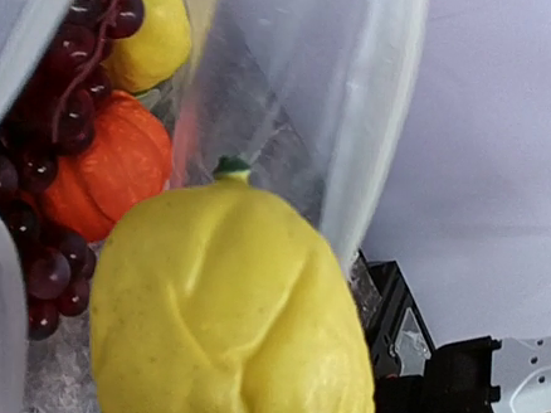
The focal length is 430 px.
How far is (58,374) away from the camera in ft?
0.652

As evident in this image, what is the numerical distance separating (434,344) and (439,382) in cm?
31.5

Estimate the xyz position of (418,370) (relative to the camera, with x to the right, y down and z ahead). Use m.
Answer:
(0.194, 0.219, 0.532)

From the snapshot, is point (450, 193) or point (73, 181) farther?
point (450, 193)

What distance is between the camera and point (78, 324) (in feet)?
0.711

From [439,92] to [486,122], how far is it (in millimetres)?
62

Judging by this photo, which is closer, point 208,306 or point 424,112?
point 208,306

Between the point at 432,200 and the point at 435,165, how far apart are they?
4.7cm

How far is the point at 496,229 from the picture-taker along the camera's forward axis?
19.26 inches

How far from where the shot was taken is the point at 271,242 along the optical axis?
62 mm

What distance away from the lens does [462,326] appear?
22.81 inches

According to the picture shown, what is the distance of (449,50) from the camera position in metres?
0.417

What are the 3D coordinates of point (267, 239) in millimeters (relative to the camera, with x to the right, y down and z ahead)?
(-1, 5, 62)

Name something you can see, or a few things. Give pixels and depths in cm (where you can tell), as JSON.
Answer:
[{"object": "bag", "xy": [274, 49]}, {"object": "orange pumpkin", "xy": [115, 165], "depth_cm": 16.7}, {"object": "lumpy yellow fruit", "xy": [233, 353], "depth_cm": 5.4}, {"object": "zipper", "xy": [11, 37]}]

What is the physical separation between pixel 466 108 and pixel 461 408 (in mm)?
307

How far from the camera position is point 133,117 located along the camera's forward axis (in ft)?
0.573

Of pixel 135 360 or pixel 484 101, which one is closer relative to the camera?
pixel 135 360

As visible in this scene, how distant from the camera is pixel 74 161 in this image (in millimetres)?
159
